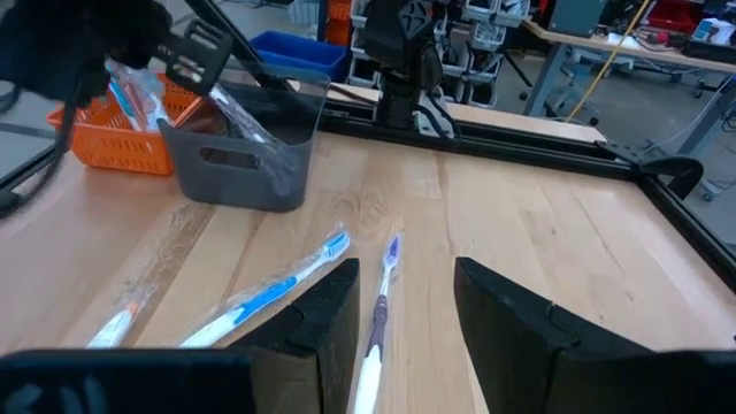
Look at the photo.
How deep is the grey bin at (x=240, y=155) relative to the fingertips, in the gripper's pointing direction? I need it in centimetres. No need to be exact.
23 centimetres
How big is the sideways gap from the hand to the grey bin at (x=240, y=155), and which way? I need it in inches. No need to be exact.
left by 5 inches
